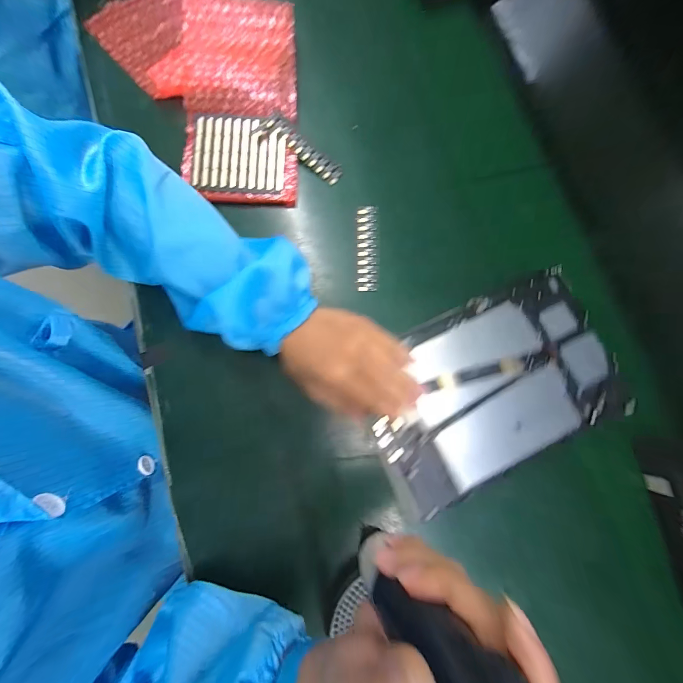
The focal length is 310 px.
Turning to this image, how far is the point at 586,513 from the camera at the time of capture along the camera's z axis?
30.5cm

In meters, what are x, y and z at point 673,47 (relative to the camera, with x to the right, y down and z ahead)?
(0.519, -0.459, 0.482)

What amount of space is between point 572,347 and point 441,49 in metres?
0.484

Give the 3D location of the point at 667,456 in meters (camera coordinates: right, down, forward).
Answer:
(0.327, 0.115, 0.310)

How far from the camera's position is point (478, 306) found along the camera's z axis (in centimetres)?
30.4

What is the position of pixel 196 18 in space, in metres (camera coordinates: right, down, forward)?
(-0.161, -0.359, 0.343)

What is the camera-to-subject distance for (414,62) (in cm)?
48.2

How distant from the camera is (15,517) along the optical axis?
176mm

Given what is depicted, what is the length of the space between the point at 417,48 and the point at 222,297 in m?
0.513

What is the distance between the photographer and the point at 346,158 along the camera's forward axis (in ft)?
2.115

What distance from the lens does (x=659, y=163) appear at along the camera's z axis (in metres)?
0.623

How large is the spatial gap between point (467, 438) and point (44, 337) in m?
0.346

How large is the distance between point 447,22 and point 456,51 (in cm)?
3.9

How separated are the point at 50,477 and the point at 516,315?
0.402m

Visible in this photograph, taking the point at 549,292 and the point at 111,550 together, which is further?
the point at 549,292

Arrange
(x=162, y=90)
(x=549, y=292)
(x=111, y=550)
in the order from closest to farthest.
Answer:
1. (x=111, y=550)
2. (x=549, y=292)
3. (x=162, y=90)

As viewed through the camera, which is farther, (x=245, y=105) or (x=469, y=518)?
(x=245, y=105)

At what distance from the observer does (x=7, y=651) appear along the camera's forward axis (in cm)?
17.5

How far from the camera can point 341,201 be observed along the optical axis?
67.9 cm

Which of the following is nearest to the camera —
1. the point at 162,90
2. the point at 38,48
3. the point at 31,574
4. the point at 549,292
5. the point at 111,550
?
the point at 31,574

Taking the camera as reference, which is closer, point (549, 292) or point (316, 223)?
point (549, 292)

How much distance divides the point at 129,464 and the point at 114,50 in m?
0.473

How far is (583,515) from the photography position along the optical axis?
0.304 meters
